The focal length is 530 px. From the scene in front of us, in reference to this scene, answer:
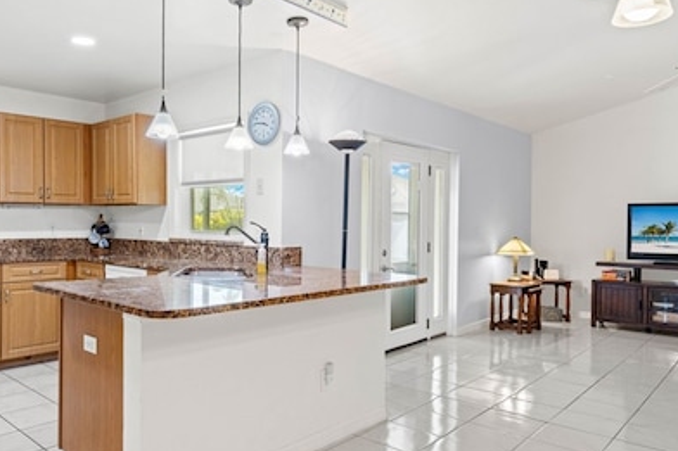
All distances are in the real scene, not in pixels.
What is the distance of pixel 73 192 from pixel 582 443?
4.69 meters

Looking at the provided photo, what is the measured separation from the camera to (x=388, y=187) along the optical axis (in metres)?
5.23

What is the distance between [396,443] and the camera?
10.3ft

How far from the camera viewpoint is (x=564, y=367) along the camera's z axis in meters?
5.12

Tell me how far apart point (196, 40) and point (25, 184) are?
2293 mm

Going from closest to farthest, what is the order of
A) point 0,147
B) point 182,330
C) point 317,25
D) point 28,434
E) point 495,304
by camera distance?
point 182,330 < point 28,434 < point 317,25 < point 0,147 < point 495,304

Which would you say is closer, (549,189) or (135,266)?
(135,266)

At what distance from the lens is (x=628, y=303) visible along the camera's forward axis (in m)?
6.97

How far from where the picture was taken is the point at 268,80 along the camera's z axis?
4059 millimetres

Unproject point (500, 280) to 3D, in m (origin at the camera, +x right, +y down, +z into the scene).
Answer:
(2.06, 0.73, 7.31)

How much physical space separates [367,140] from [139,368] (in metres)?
3.36

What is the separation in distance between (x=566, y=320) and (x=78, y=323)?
6692 mm

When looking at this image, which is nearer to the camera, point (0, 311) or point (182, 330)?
point (182, 330)

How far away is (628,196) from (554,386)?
4047 mm

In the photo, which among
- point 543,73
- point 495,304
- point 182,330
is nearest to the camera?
point 182,330

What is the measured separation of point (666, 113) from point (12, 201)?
7689mm

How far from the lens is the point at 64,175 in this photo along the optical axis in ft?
16.1

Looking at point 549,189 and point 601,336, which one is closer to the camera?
point 601,336

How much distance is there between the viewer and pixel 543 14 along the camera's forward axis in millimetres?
4248

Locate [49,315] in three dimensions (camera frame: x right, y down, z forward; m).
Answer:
(-2.62, 0.81, 4.38)

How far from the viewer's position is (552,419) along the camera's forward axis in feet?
12.2

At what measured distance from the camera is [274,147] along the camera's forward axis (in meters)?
4.02

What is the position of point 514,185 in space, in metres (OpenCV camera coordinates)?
(2.34, -0.54, 7.71)
